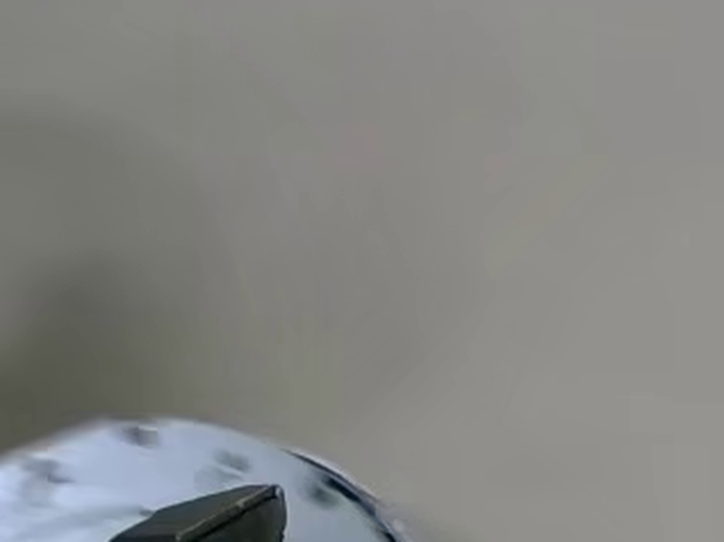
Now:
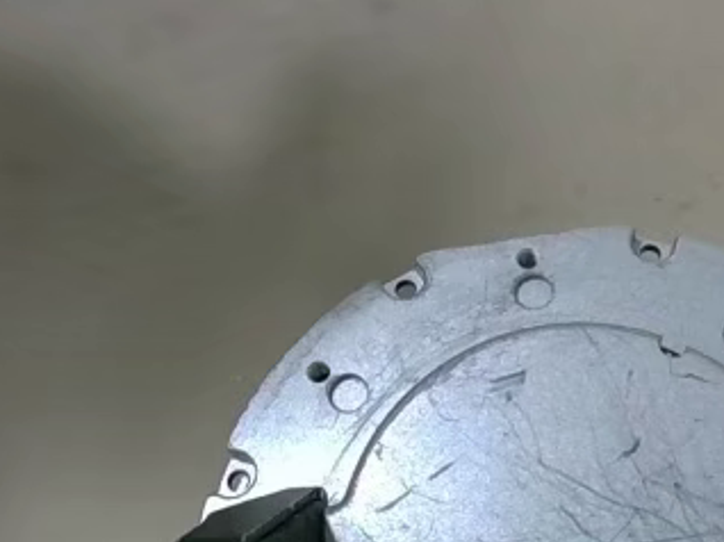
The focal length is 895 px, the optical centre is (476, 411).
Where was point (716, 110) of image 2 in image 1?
[339, 344]
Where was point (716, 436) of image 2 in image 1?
out of view
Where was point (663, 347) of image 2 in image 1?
hidden
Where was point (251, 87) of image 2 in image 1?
out of view
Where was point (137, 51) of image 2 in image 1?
out of view
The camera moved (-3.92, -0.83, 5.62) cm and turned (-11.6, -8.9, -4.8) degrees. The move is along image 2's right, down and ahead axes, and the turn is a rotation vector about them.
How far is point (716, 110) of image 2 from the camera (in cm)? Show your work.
Same point in image 1: (339, 344)
Lens distortion: small
With the camera's turn undone = (339, 344) rotated by (11.6, 8.9, 4.8) degrees = (491, 152)
Shift in x = 491 - 716 = -225 px
Pixels from centre = 491 - 476 = 15 px
Depth = (focal length * move right - pixels from centre * move ahead) / shift = (895 * (-3.92) - 15 * 5.62) / (-225) = (-3508.4 - 84.3) / (-225) = -3592.7 / (-225) = 16.0 cm
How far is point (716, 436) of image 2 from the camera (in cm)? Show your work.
Same point in image 1: out of view, so can't triangulate
Depth by eye: about 10.0 cm
